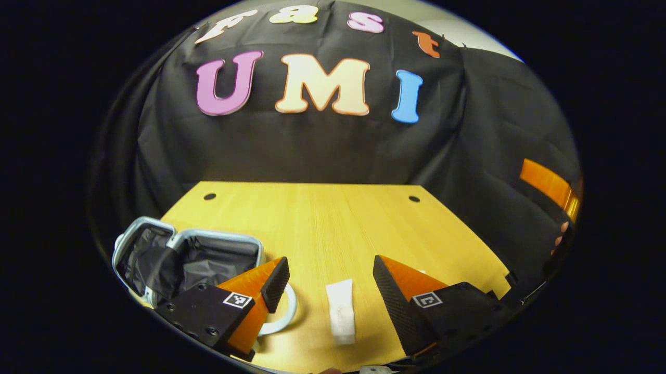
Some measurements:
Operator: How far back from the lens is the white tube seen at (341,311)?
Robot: Seen from the camera, the white tube seen at (341,311) lies at a depth of 21.4 cm.
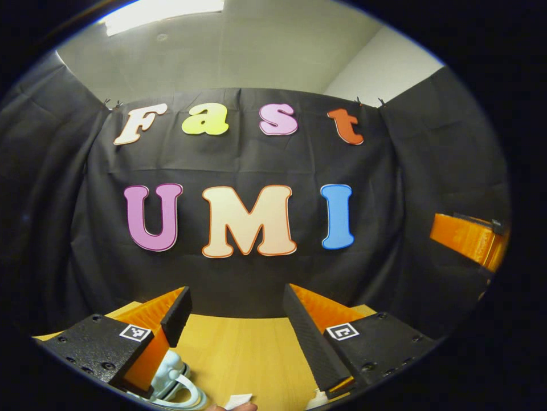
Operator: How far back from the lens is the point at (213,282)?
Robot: Seen from the camera, the point at (213,282) lies at a depth of 61.1 cm.
